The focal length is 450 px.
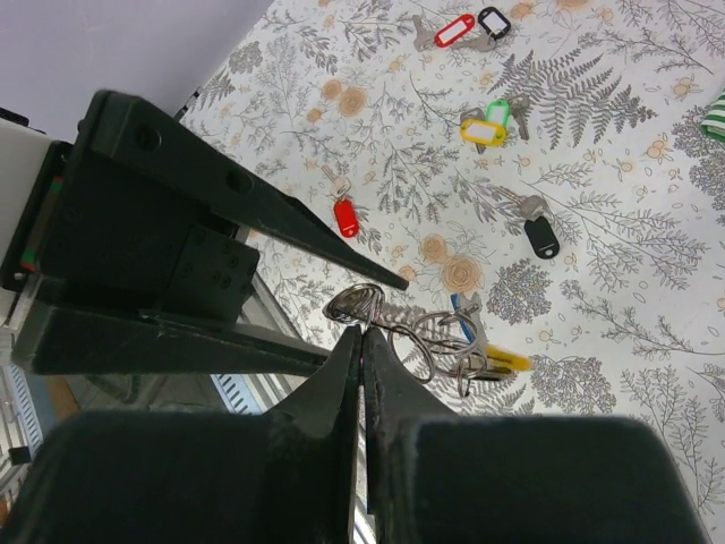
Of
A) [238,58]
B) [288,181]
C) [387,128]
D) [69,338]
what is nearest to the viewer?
[69,338]

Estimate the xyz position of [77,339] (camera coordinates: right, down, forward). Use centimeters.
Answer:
(-8.8, 1.9, 13.3)

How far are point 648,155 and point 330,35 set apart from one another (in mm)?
413

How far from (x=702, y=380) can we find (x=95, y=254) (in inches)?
16.11

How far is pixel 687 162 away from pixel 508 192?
14.8cm

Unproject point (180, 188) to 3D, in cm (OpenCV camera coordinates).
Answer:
(-6.1, -2.9, 14.5)

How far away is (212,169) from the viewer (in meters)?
0.15

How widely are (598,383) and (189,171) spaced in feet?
1.19

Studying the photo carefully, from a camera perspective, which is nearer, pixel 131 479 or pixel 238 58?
pixel 131 479

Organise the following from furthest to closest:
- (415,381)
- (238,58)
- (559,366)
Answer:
(238,58), (559,366), (415,381)

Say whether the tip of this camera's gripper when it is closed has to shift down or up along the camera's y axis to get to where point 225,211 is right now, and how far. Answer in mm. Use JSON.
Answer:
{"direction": "up", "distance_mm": 42}

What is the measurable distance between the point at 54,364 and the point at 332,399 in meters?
0.10

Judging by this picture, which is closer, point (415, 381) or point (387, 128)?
point (415, 381)

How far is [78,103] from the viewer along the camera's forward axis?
656 mm

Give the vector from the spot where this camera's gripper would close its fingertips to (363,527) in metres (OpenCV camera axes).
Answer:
(0.000, 0.030, -0.065)

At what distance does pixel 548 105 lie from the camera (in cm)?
43.4

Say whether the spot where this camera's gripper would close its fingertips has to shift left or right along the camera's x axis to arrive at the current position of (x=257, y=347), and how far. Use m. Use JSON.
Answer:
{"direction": "left", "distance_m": 0.040}

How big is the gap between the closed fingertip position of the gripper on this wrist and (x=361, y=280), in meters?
0.34

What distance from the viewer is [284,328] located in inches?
20.71

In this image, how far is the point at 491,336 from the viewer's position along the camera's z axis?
417mm

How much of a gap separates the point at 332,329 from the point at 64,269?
371 mm

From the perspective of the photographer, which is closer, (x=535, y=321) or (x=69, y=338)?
(x=69, y=338)

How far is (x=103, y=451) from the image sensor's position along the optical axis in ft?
0.11

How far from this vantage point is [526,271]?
41.4 cm

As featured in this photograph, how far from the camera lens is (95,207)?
0.452 ft

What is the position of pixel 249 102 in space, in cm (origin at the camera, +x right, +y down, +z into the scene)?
(-16.5, -24.7, 62.6)

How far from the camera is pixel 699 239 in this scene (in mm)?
357
